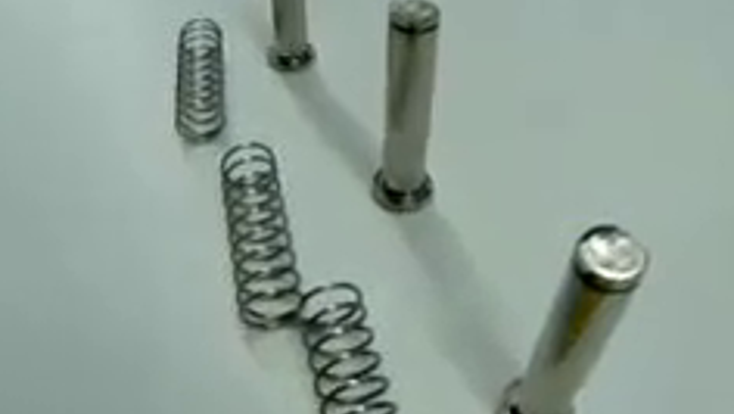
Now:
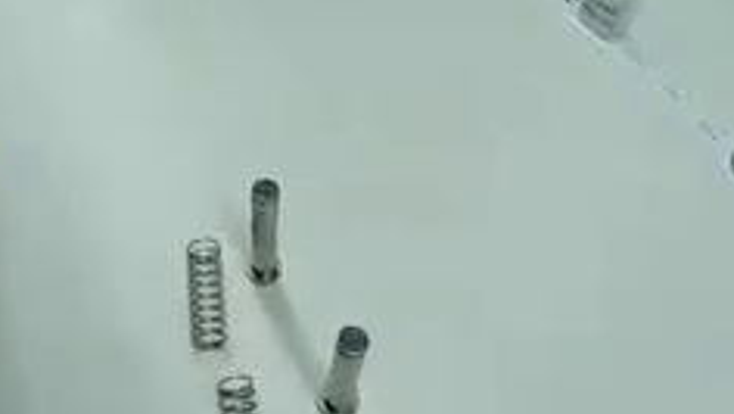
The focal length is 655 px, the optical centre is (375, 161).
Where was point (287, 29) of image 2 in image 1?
out of view
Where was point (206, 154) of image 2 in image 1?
out of view
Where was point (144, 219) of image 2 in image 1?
[138, 29]
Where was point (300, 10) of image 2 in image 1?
out of view
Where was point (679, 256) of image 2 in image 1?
out of view
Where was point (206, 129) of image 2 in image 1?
out of view
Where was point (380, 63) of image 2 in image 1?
out of view
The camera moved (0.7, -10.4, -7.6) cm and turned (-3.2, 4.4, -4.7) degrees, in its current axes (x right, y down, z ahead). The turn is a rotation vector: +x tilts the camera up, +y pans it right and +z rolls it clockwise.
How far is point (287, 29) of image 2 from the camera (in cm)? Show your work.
Same point in image 1: out of view, so can't triangulate
Depth ≈ 43.6 cm
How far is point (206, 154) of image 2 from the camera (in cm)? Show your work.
Same point in image 1: out of view, so can't triangulate
Depth ≈ 34.7 cm
